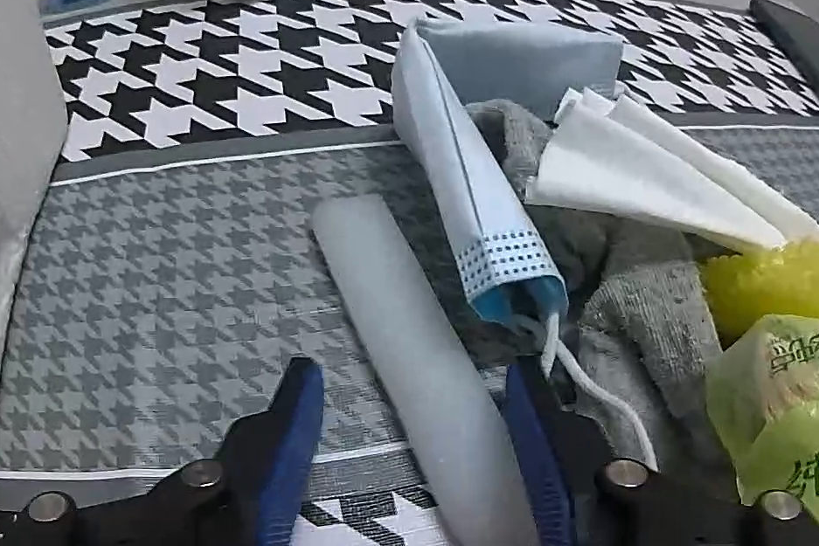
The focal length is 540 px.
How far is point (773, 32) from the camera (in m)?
0.302
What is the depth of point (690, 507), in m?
0.065
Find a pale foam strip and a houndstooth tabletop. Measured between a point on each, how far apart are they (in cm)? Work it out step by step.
Pale foam strip: at (409, 358), depth: about 13.0 cm
Houndstooth tabletop: at (198, 252), depth: about 15.1 cm
Difference in the image plane: about 6.7 cm
Depth difference = 15.1 - 13.0 = 2.1 cm
Straight-line distance = sqrt(difference in the image plane^2 + depth difference^2) = sqrt(6.7^2 + 2.1^2) = 7.0 cm
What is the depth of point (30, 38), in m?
0.139
